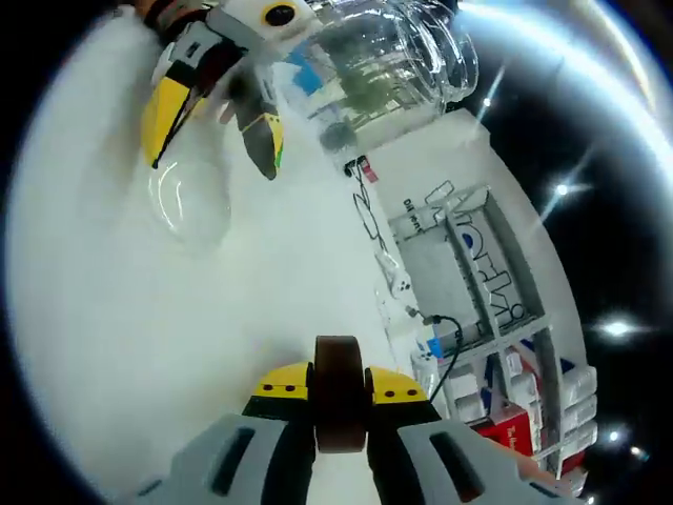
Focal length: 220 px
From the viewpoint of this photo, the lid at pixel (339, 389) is 0.086 meters away.
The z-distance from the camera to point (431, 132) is 2.733 meters.
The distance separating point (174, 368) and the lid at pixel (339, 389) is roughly 0.078 meters.
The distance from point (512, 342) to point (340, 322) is 1.913 meters.
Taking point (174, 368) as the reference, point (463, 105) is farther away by 2.534 meters.
